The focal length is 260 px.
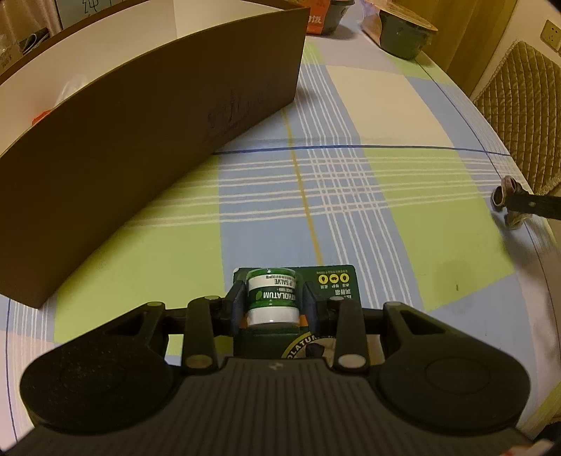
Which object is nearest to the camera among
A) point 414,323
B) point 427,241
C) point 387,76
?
point 414,323

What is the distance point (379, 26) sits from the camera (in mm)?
364

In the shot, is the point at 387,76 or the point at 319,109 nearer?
the point at 319,109

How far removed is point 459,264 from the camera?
0.19 metres

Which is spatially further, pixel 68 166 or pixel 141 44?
pixel 141 44

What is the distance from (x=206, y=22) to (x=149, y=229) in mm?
282

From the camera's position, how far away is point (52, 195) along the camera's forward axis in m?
0.11

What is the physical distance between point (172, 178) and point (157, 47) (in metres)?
0.11

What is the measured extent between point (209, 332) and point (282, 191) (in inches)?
6.14

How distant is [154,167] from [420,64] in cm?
52.0

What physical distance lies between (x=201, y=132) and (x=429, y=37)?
455mm

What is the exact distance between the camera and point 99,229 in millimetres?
167

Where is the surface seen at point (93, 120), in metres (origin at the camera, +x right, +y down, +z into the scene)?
(-0.102, -0.058, 0.112)

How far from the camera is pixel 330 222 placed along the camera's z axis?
20.5cm

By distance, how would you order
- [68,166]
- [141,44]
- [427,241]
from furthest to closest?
[141,44] > [427,241] > [68,166]

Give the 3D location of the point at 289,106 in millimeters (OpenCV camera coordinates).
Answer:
(15, -130, 273)

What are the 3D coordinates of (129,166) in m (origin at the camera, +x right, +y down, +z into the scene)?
(-0.102, -0.039, 0.159)

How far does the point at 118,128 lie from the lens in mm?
131

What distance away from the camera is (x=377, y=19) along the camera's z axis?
358mm

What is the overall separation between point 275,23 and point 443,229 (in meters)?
0.23

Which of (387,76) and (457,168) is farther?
(387,76)

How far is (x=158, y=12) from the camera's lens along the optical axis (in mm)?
260

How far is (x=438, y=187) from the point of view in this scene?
236 millimetres
